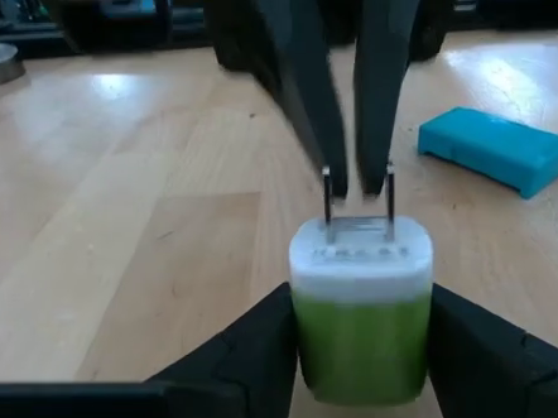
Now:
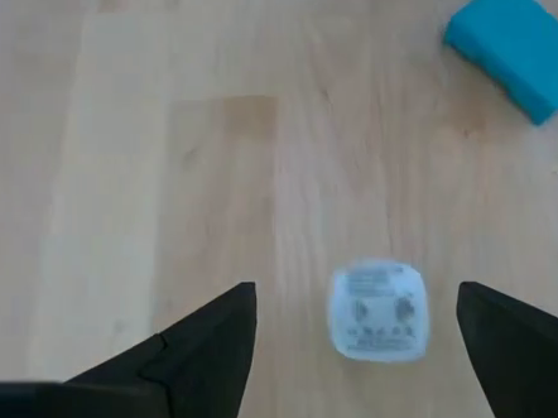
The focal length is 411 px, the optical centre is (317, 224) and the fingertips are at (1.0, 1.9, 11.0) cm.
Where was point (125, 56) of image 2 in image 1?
[128, 175]
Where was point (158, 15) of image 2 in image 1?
[165, 153]
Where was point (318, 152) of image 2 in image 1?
[302, 225]
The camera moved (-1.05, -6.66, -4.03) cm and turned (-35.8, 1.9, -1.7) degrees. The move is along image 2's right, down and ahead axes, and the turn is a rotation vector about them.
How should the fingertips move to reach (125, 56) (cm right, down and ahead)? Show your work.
In image 1: (128, 175)
Lens distortion: small
Without the rotation = (128, 175) rotated by (35.8, -1.9, 1.7) degrees = (46, -169)
Disparity in y = -169 - 56 = -225 px
Pixels from centre = -169 - 224 = -393 px
Depth = (focal length * move down - pixels from centre * move ahead) / disparity = (411 * (-6.66) - (-393) * (-4.03)) / (-225) = (-2737.26 - 1583.79) / (-225) = -4321.05 / (-225) = 19.2 cm
Right of the camera ~ -9.1 cm
Down from the camera ~ -8.0 cm
Offset = (right, down, depth) - fingertips = (-9.1, -8.0, 19.2) - (1.0, 1.9, 11.0) = (-10.1, -9.9, 8.2) cm
Is that point where the fingertips would close? no
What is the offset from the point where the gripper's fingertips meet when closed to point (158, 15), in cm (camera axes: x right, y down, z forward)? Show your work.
In image 1: (165, 153)
Lens distortion: small
Without the rotation = (165, 153) rotated by (35.8, -1.9, 1.7) degrees = (89, -209)
Disparity in y = -209 - 15 = -224 px
Pixels from centre = -209 - 224 = -433 px
Depth = (focal length * move down - pixels from centre * move ahead) / disparity = (411 * (-6.66) - (-433) * (-4.03)) / (-224) = (-2737.26 - 1744.99) / (-224) = -4482.25 / (-224) = 20.0 cm
Right of the camera ~ -7.9 cm
Down from the camera ~ -10.3 cm
Offset = (right, down, depth) - fingertips = (-7.9, -10.3, 20.0) - (1.0, 1.9, 11.0) = (-8.9, -12.2, 9.0) cm
Is that point where the fingertips would close? no
